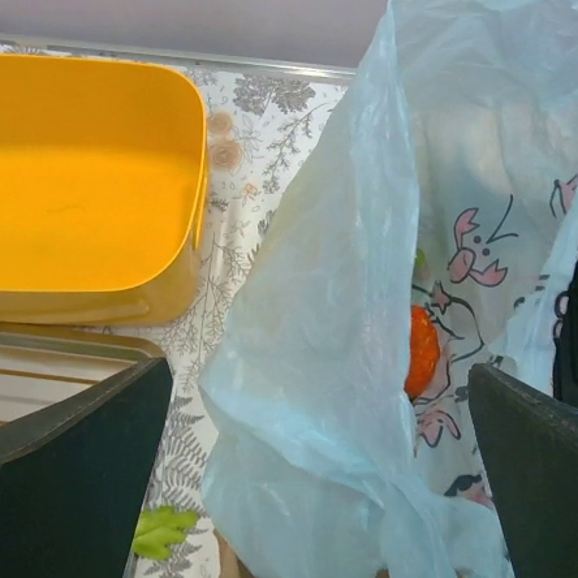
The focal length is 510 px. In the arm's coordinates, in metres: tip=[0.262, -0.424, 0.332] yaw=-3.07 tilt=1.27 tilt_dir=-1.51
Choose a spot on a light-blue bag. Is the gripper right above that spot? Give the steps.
Light-blue bag: at (431, 151)
Going straight down, the gripper lands at: (309, 472)
Error right in the image ~ 0.091 m
Error up in the image ~ 0.230 m
Image right, in the arm's axes = (cos(yaw), sin(yaw)) = (cos(-3.07), sin(-3.07)) = (-0.997, -0.072)
Image up, in the arm's axes = (-sin(yaw), cos(yaw)) = (0.072, -0.997)
Move = error right * image right + error up * image up = 0.091 * (-0.997, -0.072) + 0.230 * (0.072, -0.997) = (-0.074, -0.236) m
New position = tip + move = (0.262, -0.424) + (-0.074, -0.236) = (0.188, -0.660) m
Distance to move = sqrt((-0.074)**2 + (-0.236)**2) = 0.247 m
Lined up (within 0.02 m)? 0.247 >= 0.02, so no
